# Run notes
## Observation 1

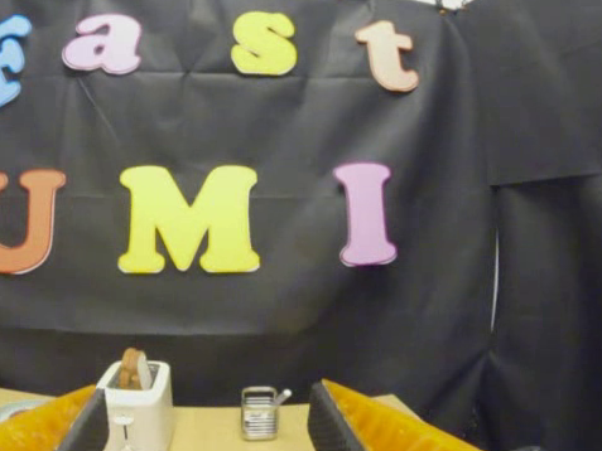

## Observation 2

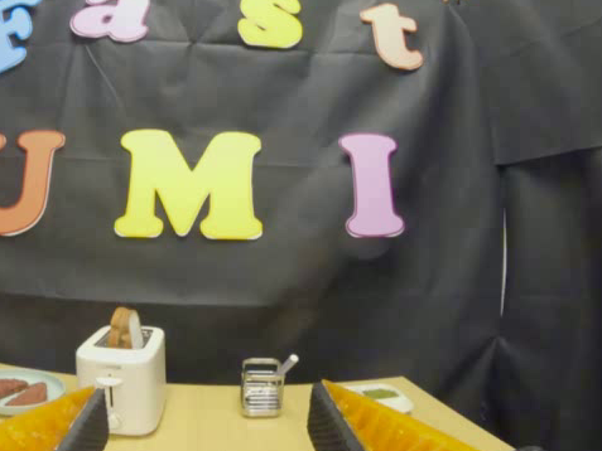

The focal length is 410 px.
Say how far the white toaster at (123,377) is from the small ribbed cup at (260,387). Approx. 24.3 cm
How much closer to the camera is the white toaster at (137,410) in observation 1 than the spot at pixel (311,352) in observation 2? 36.5 cm
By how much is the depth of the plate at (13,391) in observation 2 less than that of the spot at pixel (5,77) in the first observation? 33.2 cm
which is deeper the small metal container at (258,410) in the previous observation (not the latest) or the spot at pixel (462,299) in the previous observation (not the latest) The spot at pixel (462,299) in the previous observation (not the latest)
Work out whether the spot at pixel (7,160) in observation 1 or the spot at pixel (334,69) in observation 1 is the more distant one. The spot at pixel (334,69) in observation 1
